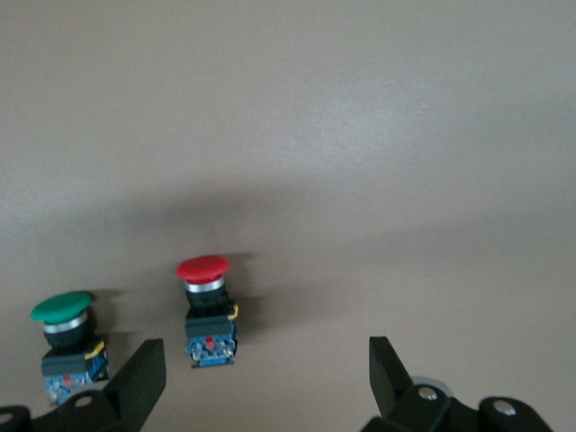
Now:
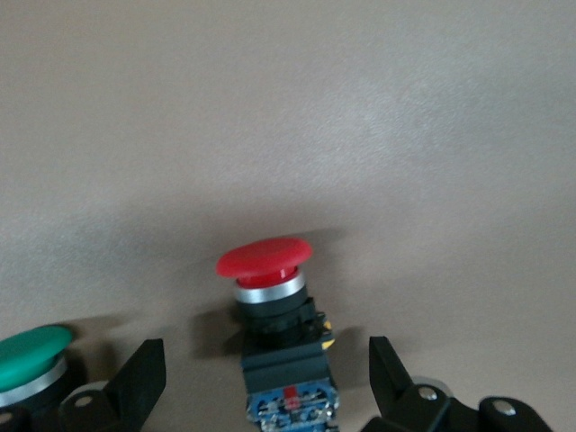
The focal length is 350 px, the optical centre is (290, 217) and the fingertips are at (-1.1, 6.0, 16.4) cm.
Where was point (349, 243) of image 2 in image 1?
[255, 262]
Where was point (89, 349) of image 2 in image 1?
[100, 307]
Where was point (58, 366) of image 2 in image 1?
[83, 315]
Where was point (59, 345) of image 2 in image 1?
[85, 303]
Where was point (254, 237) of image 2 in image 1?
[200, 253]
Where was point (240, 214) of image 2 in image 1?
[193, 239]
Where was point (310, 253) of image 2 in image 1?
[230, 267]
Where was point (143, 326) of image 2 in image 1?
[133, 297]
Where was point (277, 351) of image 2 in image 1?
[204, 317]
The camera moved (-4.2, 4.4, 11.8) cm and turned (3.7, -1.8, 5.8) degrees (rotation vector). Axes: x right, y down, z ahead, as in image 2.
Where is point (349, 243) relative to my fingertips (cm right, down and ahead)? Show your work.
Same point in image 1: (255, 262)
Lens distortion: small
With the camera's turn undone = (255, 262) rotated by (-3.7, 1.8, -5.8) degrees = (272, 288)
Shift in x = 272 - 349 = -77 px
Pixels from centre = 272 - 290 = -18 px
Depth = (focal length * move right - pixels from centre * move ahead) / shift = (350 * (-4.2) - (-18) * 11.8) / (-77) = (-1470 - (-212.4)) / (-77) = -1257.6 / (-77) = 16.3 cm
Right of the camera = (x - centre x) * depth / focal length = (349 - 290) * 16.3 / 350 = 2.7 cm
Down from the camera = (y - centre y) * depth / focal length = (243 - 217) * 16.3 / 350 = 1.2 cm
From the fingertips = (right, down, depth) - fingertips = (2.7, 1.2, 16.3) - (-1.1, 6.0, 16.4) = (3.8, -4.8, -0.1) cm
Would closing now pinch that exact spot? no
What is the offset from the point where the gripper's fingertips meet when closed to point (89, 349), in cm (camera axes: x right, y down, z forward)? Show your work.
Same point in image 1: (100, 307)
Lens distortion: small
With the camera's turn undone = (100, 307) rotated by (-3.7, 1.8, -5.8) degrees = (121, 348)
Shift in x = 121 - 89 = 32 px
Pixels from centre = 121 - 290 = -169 px
Depth = (focal length * move right - pixels from centre * move ahead) / shift = (350 * (-4.2) - (-169) * 11.8) / 32 = (-1470 - (-1994.2)) / 32 = 524.2 / 32 = 16.4 cm
Right of the camera = (x - centre x) * depth / focal length = (89 - 290) * 16.4 / 350 = -9.4 cm
Down from the camera = (y - centre y) * depth / focal length = (349 - 217) * 16.4 / 350 = 6.2 cm
From the fingertips = (right, down, depth) - fingertips = (-9.4, 6.2, 16.4) - (-1.1, 6.0, 16.4) = (-8.3, 0.2, 0.0) cm
Would closing now pinch that exact spot? no
